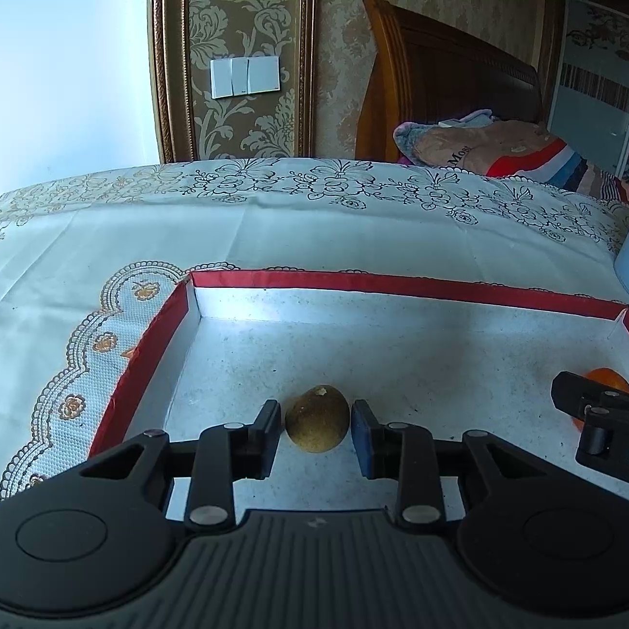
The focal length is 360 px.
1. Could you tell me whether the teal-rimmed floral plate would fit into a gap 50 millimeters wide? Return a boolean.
I can't find the teal-rimmed floral plate in this picture.
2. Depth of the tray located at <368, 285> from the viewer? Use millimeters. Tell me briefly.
In this image, the depth of the tray located at <368, 285> is roughly 205 millimeters.
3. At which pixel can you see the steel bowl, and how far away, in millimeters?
There isn't a steel bowl in this view.
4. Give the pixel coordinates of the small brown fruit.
<317, 418>
